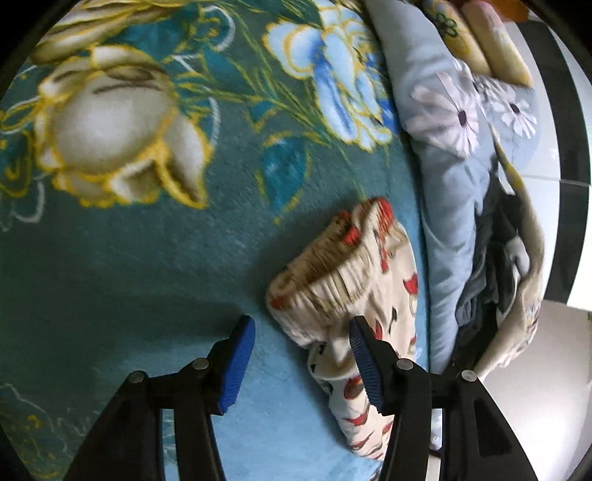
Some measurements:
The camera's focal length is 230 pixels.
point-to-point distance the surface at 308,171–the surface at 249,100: 0.062 m
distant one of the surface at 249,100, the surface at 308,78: The surface at 308,78
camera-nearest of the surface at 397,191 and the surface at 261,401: The surface at 261,401
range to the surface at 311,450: 0.190 m
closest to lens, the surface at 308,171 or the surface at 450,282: The surface at 308,171
